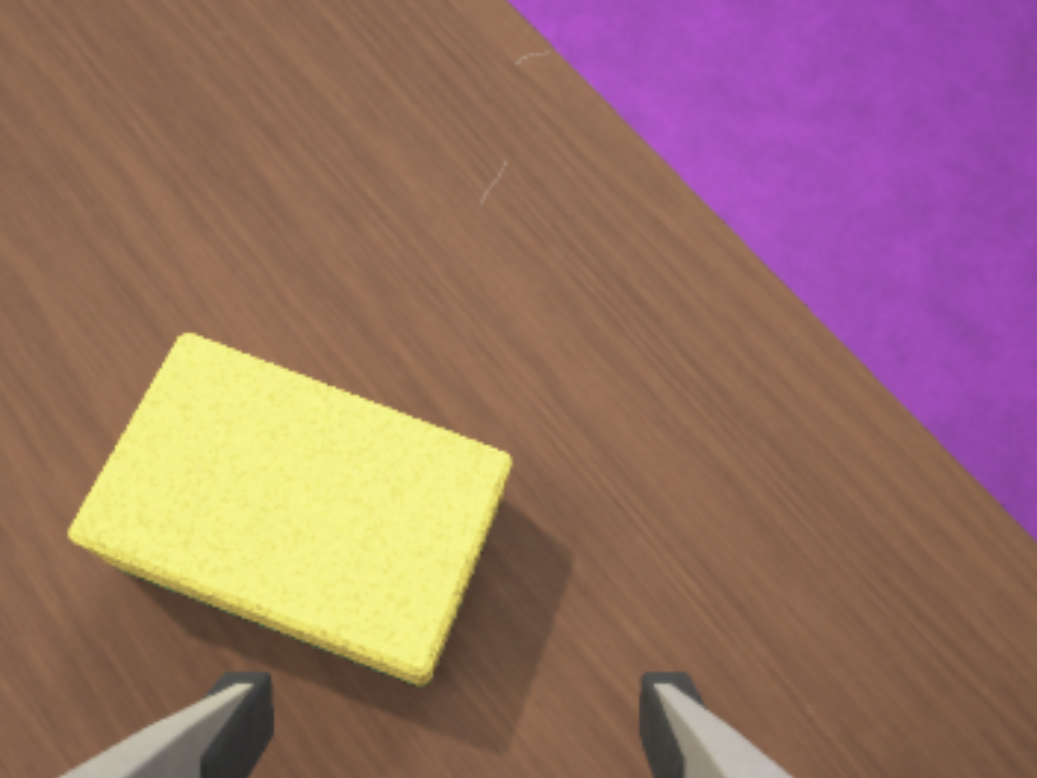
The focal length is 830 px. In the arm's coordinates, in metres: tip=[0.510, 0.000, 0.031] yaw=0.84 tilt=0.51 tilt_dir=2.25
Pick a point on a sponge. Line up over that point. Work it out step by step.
Sponge: at (296, 508)
Where the gripper would land: (446, 723)
Offset right in the image ~ -0.042 m
Offset up in the image ~ 0.053 m
Image right, in the arm's axes = (cos(yaw), sin(yaw)) = (cos(0.84), sin(0.84)) = (0.667, 0.745)
Image up, in the arm's axes = (-sin(yaw), cos(yaw)) = (-0.745, 0.667)
Move = offset right * image right + offset up * image up = -0.042 * (0.667, 0.745) + 0.053 * (-0.745, 0.667) = (-0.067, 0.004) m
Target = tip + move = (0.510, 0.000) + (-0.067, 0.004) = (0.443, 0.004) m
Distance to move = sqrt((-0.067)**2 + 0.004**2) = 0.067 m
Lined up already (within 0.02 m)? 0.067 >= 0.02, so no
